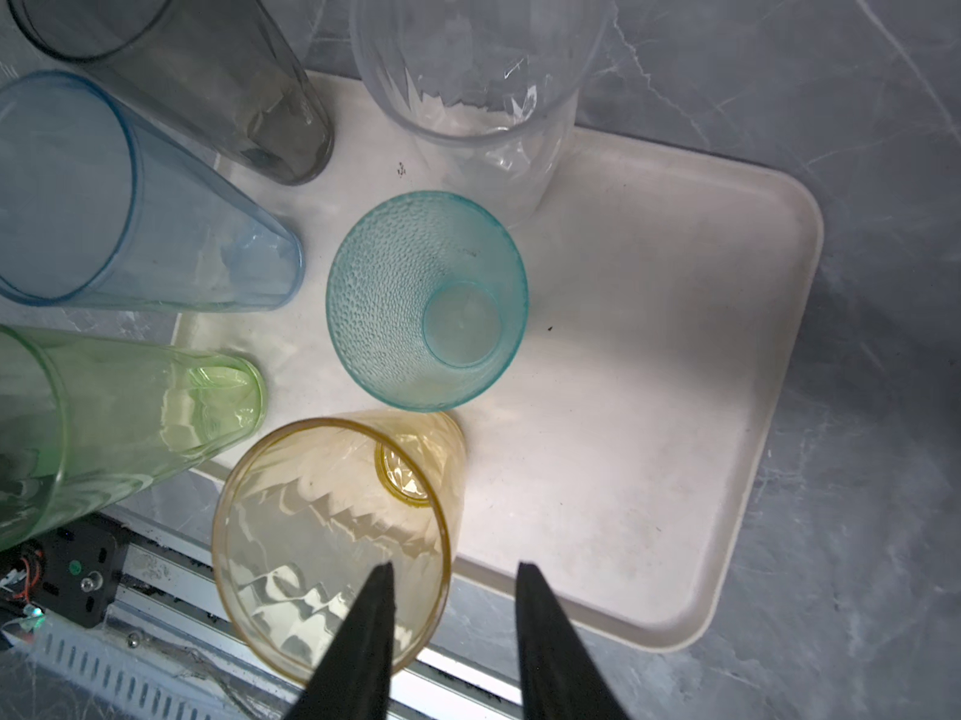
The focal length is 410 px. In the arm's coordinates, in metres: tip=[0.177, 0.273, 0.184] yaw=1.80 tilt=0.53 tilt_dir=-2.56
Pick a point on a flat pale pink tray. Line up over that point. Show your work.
Flat pale pink tray: at (663, 377)
Spot straight below the gripper: (499, 443)
Gap right in the image ≈ 0.099 m
Gap up in the image ≈ 0.040 m
Image right, in the arm's axes = (cos(yaw), sin(yaw)) = (cos(1.80), sin(1.80)) = (-0.227, 0.974)
Image up, in the arm's axes = (-sin(yaw), cos(yaw)) = (-0.974, -0.227)
Move = gap right × image right + gap up × image up = 0.099 × (-0.227, 0.974) + 0.040 × (-0.974, -0.227) = (-0.061, 0.087) m
Target = tip + move = (0.177, 0.273) + (-0.061, 0.087) = (0.116, 0.360) m
Length of the move = √((-0.061)² + 0.087²) = 0.106 m
Lined up before moving (within 0.02 m)? 0.106 ≥ 0.02, so no
